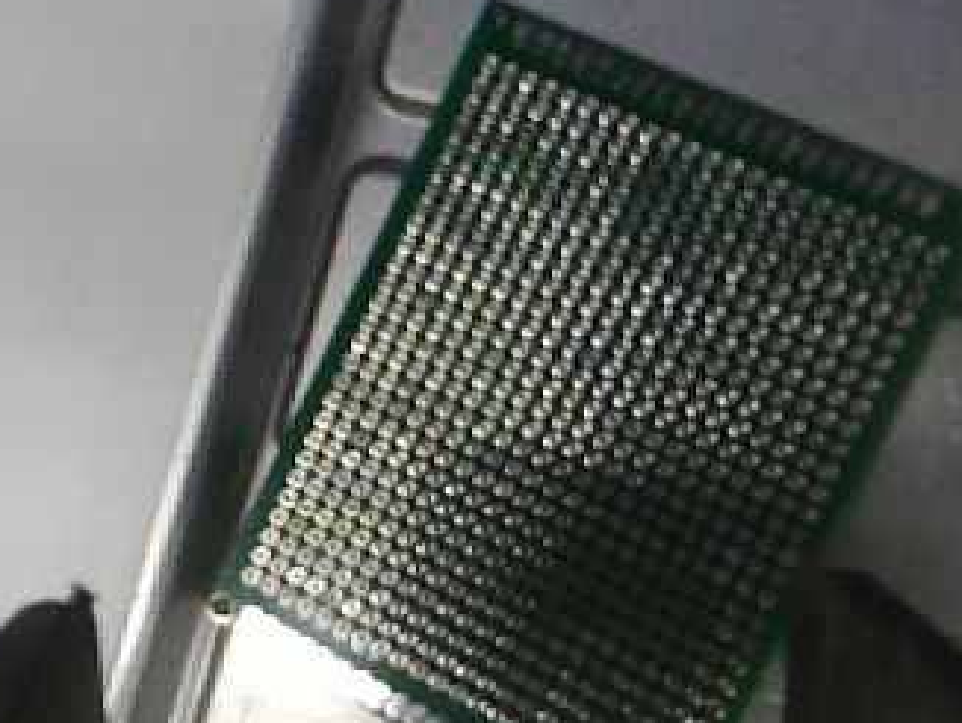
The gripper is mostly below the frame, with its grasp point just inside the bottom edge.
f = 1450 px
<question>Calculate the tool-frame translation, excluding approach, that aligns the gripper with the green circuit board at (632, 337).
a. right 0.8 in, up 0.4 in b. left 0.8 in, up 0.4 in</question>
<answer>a</answer>
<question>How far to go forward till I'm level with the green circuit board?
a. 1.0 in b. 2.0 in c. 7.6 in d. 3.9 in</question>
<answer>b</answer>
